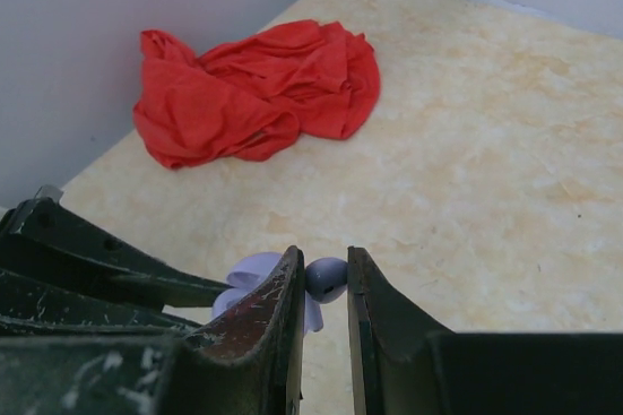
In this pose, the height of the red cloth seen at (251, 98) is 0.09m.
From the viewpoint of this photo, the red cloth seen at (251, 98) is 0.59m away.
